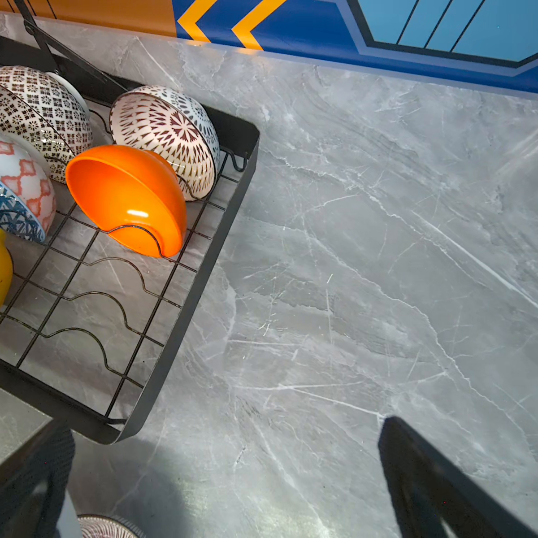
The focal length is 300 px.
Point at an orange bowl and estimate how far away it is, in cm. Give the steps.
Pixel: (117, 193)
Edge pixels: (67, 183), (186, 212)
Apparent span = √((186 − 67)² + (212 − 183)²) = 122 px
Real span ≈ 11.3 cm
Distance from the camera = focal length × real span / apparent span = 300 × 11.3 / 122 = 27.8 cm
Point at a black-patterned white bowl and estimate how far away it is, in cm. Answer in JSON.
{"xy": [158, 120], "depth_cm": 26.0}
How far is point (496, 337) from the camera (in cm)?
30.1
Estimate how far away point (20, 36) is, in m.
0.45
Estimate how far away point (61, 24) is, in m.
0.46
